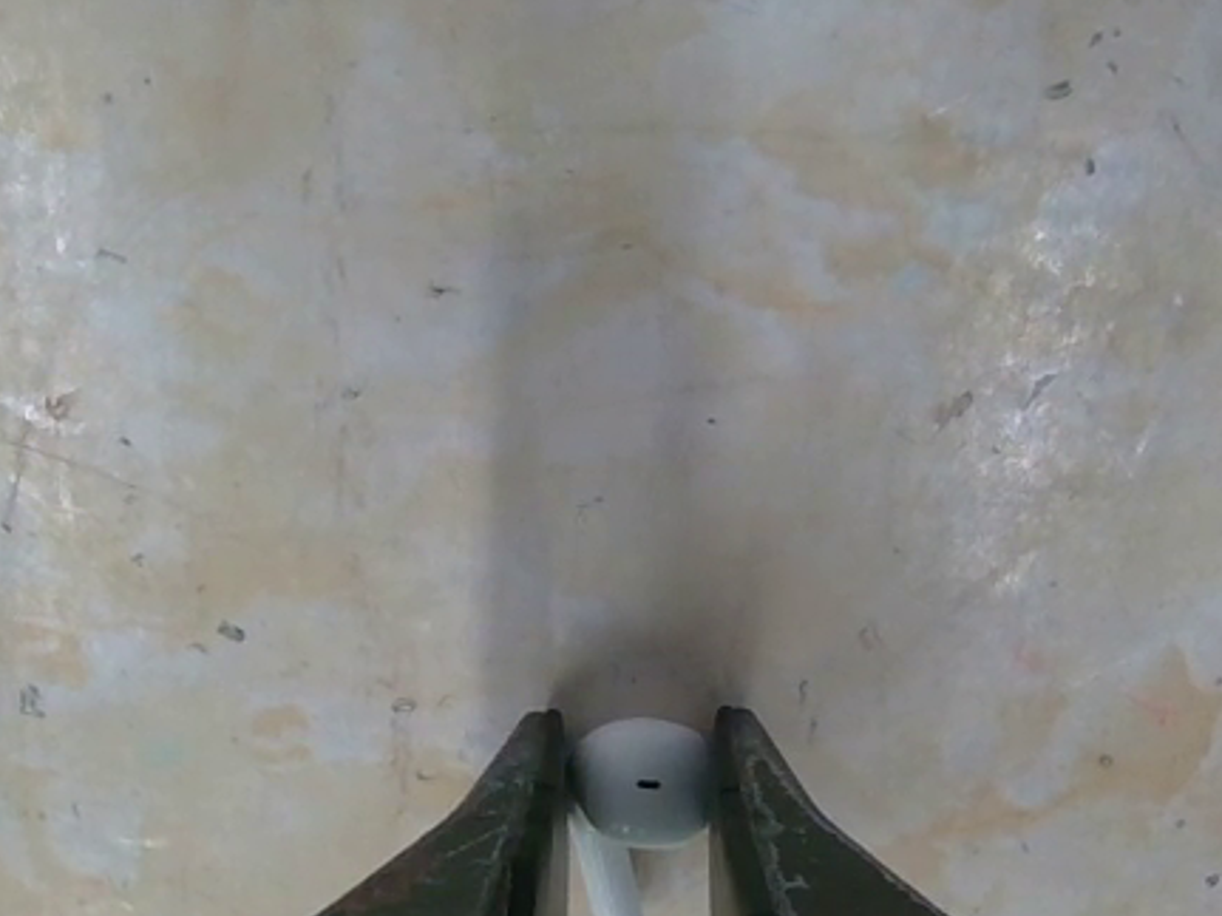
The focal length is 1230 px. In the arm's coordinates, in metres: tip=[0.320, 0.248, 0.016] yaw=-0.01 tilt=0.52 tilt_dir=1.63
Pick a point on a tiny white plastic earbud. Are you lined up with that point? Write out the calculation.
Tiny white plastic earbud: pixel (639, 767)
Where the gripper would land: (645, 733)
Offset right in the picture ≈ 0.000 m
Offset up in the picture ≈ -0.001 m
Picture right, in the arm's axes = (cos(yaw), sin(yaw)) = (cos(-0.01), sin(-0.01)) = (1.000, -0.010)
Picture up, in the arm's axes = (-sin(yaw), cos(yaw)) = (0.010, 1.000)
Move = offset right × picture right + offset up × picture up = 0.000 × (1.000, -0.010) + (-0.001) × (0.010, 1.000) = (0.000, -0.001) m
New position = tip + move = (0.320, 0.248) + (0.000, -0.001) = (0.320, 0.247) m
Length of the move = √(0.000² + (-0.001)²) = 0.001 m
Lined up (within 0.02 m)? 0.001 < 0.02, so yes
